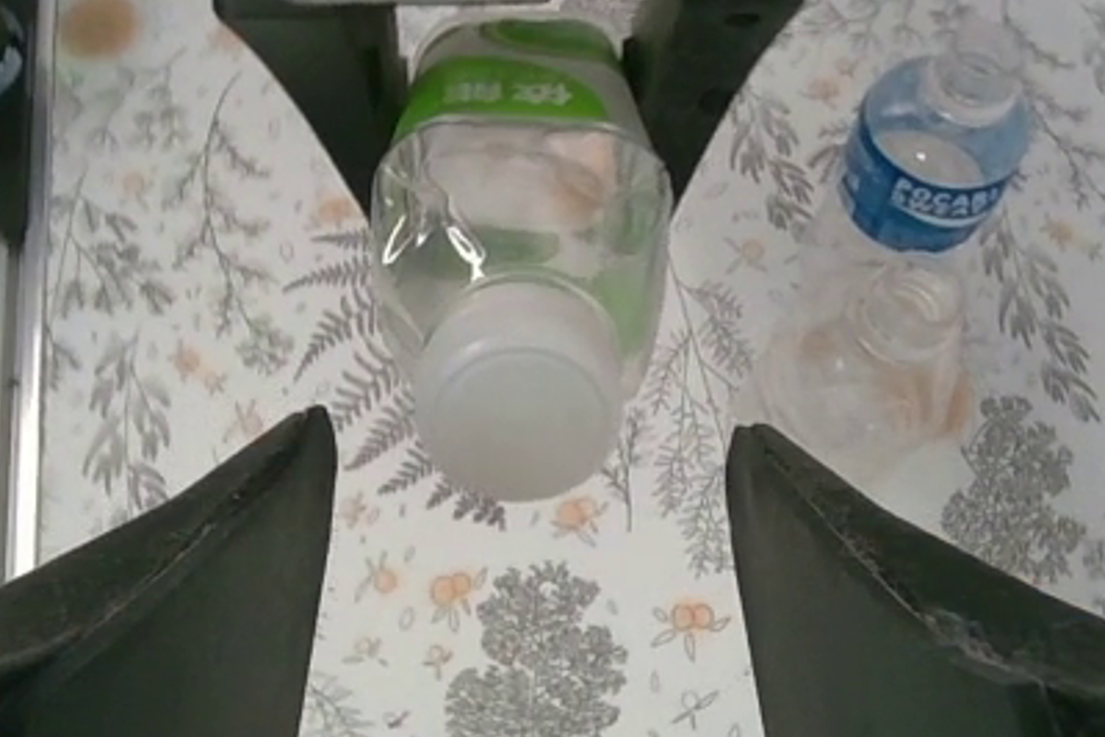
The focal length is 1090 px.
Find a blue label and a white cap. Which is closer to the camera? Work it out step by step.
Blue label: pixel (904, 211), depth ≈ 40.1 cm
White cap: pixel (522, 372), depth ≈ 16.5 cm
Comparison: 16.5 < 40.1
Answer: white cap
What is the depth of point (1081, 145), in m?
0.532
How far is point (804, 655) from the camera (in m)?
0.107
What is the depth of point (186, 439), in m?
0.463
